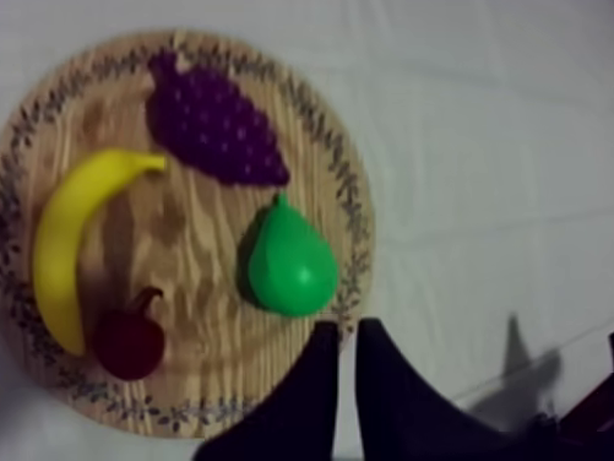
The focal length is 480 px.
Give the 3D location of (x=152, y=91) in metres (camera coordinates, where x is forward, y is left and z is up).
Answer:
(0.352, 0.124, 0.110)

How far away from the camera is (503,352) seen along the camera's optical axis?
0.50 metres

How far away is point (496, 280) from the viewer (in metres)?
0.51

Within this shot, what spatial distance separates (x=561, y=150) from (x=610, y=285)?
9.18 inches

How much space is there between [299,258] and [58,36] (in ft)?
0.88

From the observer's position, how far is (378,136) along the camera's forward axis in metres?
0.45

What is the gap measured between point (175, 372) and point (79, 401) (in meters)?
0.08

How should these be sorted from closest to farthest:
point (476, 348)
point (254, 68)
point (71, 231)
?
point (71, 231) → point (254, 68) → point (476, 348)

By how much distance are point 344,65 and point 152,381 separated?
0.34m

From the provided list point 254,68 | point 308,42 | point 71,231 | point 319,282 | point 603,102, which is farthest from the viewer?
point 603,102

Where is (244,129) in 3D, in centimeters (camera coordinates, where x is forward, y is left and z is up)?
(33.5, 4.5, 7.3)

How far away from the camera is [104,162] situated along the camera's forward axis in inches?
12.10

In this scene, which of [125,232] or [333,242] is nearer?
[125,232]

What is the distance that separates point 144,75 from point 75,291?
0.575 ft

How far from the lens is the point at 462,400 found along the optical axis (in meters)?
0.47

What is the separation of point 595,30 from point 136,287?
2.934 ft

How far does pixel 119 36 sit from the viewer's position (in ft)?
1.10

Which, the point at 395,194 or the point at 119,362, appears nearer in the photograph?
the point at 119,362

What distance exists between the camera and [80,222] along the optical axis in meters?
0.29

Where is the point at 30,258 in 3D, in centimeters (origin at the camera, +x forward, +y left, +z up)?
(29.7, 19.9, -1.9)

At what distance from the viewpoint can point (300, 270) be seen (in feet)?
1.09

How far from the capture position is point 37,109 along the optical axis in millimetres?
306

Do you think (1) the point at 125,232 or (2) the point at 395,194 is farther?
(2) the point at 395,194
